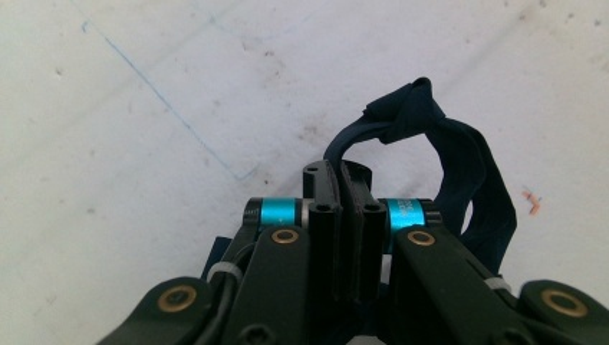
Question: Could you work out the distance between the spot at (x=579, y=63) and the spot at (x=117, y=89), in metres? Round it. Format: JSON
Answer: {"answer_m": 0.26}

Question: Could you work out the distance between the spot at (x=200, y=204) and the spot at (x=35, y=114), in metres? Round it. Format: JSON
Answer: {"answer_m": 0.11}

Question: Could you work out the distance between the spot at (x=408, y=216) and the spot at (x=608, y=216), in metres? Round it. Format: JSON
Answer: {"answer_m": 0.13}

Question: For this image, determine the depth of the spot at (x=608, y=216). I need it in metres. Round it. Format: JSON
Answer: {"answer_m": 0.14}

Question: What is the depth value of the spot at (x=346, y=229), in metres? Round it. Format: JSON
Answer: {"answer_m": 0.09}

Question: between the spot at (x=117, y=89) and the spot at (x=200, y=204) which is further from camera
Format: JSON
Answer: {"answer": "spot at (x=117, y=89)"}

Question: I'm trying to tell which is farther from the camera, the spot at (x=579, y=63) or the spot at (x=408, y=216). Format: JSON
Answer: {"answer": "spot at (x=579, y=63)"}

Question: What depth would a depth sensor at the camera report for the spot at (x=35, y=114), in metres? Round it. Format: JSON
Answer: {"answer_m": 0.17}

